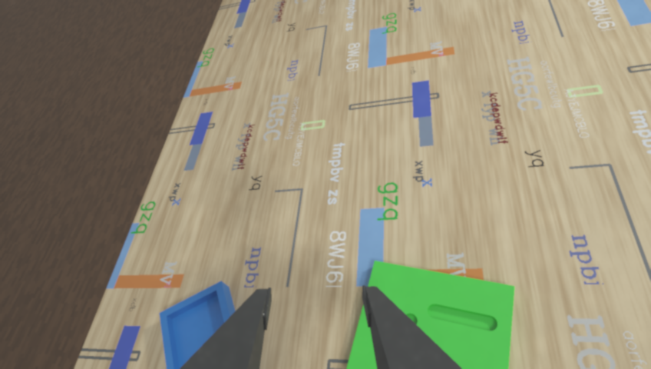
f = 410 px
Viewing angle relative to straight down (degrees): 38
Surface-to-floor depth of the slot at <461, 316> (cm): 0.4
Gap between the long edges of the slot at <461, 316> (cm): 1.0
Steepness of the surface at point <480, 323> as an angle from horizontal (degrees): 0
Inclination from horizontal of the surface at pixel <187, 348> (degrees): 0
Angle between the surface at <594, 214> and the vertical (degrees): 90
